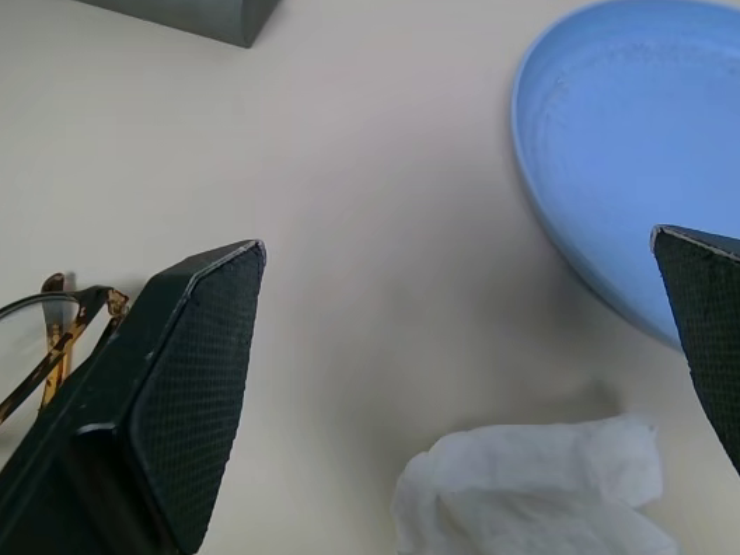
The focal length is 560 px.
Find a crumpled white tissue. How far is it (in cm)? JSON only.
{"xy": [531, 489], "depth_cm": 14.0}
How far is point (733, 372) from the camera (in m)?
0.077
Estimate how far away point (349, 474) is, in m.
0.148
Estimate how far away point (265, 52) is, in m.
0.240
